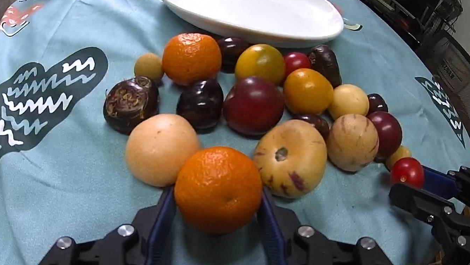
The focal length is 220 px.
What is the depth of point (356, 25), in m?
0.301
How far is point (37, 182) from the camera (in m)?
0.113
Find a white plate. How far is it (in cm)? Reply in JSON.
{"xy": [253, 5], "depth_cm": 26.6}
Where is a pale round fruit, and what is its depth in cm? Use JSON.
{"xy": [163, 142], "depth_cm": 11.5}
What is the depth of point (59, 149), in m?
0.131
